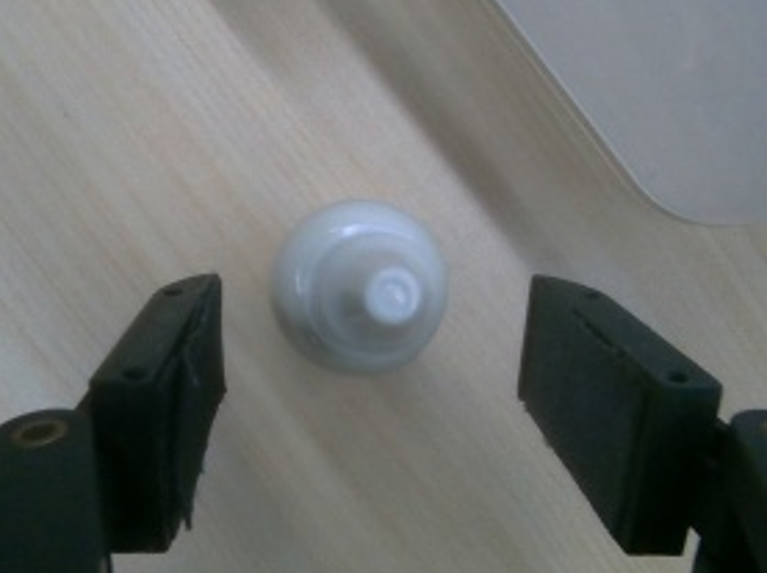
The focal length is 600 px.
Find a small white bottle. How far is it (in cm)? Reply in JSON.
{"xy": [341, 292], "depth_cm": 14.3}
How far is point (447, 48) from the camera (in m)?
0.155
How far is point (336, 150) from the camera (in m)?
0.154
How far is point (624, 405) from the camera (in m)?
0.075
